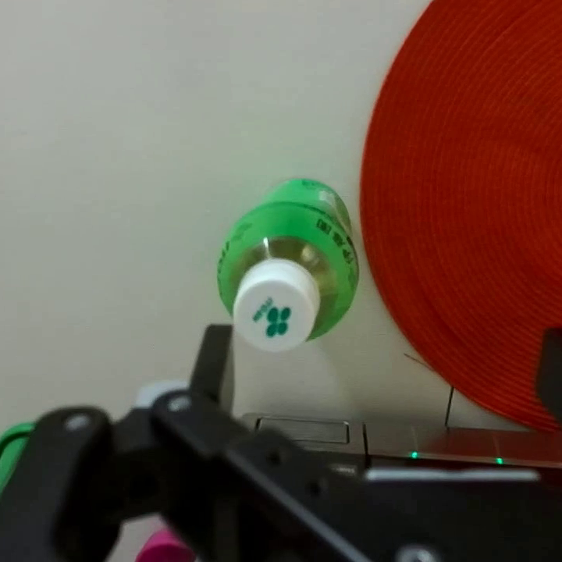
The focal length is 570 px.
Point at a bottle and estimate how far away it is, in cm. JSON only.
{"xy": [288, 266], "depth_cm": 20.6}
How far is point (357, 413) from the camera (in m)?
0.434
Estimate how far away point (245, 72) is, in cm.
37.9
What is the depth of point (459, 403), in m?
0.426
